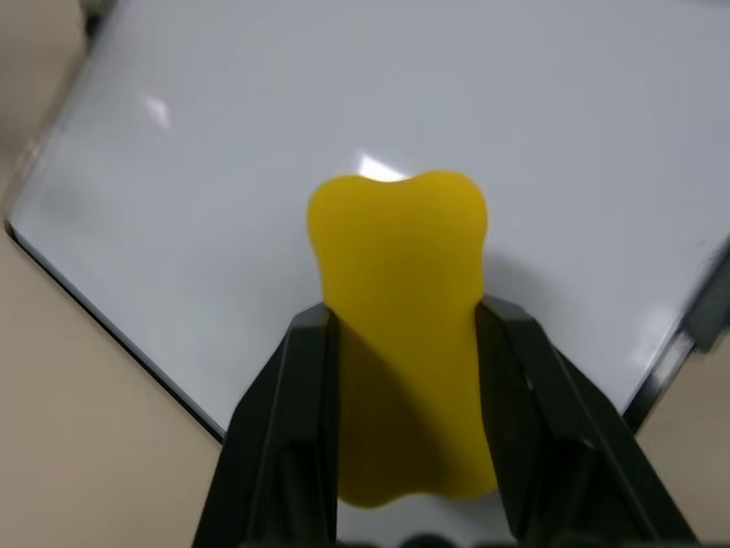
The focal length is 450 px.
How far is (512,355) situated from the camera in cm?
7.3

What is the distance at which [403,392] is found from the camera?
9.0 centimetres

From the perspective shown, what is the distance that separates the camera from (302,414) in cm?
6.4

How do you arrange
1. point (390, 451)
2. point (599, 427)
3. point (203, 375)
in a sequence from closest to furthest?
point (599, 427) < point (390, 451) < point (203, 375)

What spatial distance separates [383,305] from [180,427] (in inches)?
3.99

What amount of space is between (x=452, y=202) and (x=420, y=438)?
0.048 meters

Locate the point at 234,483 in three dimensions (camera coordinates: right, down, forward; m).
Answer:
(-0.016, 0.027, 0.058)

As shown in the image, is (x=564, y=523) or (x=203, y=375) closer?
(x=564, y=523)

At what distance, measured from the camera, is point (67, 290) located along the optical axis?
0.592 ft

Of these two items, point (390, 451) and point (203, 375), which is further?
point (203, 375)

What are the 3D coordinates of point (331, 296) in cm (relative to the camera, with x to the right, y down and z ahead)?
(-0.6, 0.5, 9.1)

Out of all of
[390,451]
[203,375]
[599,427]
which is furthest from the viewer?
[203,375]

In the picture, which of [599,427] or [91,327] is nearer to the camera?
[599,427]

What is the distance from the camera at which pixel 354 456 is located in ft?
0.289

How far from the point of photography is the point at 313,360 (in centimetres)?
7.2

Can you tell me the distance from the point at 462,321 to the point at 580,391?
0.027 meters

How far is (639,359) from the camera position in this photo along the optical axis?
10.8cm

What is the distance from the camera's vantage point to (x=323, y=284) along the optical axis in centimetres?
9.2

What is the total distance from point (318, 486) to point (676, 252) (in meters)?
0.102

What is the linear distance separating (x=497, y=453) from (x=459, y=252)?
38 millimetres

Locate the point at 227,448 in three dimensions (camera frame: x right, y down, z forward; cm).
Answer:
(-1.8, 2.4, 6.2)

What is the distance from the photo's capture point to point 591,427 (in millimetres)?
63
